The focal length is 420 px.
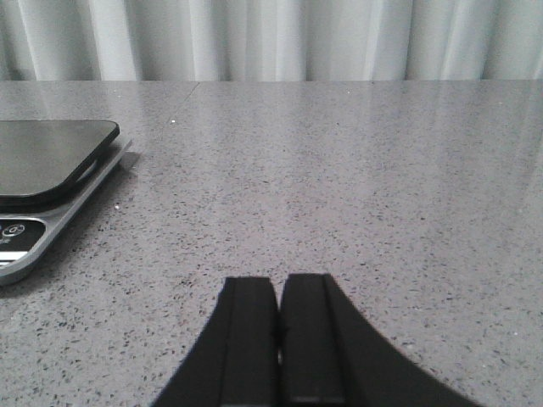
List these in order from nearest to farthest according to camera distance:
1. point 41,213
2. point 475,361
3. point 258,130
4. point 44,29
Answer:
point 475,361
point 41,213
point 258,130
point 44,29

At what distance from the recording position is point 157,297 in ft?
0.758

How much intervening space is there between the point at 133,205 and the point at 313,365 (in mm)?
269

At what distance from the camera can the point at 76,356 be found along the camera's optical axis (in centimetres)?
19.7

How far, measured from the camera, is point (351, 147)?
423 mm

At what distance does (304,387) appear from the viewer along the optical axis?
2.82 inches

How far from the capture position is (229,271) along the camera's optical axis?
0.820 feet

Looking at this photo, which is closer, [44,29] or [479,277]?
[479,277]

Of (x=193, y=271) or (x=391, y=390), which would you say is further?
(x=193, y=271)

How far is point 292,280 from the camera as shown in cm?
10.6

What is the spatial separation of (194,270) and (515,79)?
652mm

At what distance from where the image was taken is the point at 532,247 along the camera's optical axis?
0.883ft

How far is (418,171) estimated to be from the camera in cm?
36.9

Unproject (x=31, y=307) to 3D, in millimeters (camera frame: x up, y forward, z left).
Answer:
(-61, 225, 127)

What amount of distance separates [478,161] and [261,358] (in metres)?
0.370

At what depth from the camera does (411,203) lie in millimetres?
320

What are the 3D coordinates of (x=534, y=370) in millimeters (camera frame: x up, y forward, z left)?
(-79, 187, -118)

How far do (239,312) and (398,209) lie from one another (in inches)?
9.69

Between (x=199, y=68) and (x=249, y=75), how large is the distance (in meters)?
0.080

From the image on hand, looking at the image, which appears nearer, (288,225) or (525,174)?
(288,225)

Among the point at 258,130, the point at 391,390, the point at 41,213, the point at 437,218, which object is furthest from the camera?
the point at 258,130

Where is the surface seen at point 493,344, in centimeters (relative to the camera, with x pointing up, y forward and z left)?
(-7.2, 20.0, -10.7)

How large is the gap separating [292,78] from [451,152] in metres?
0.331
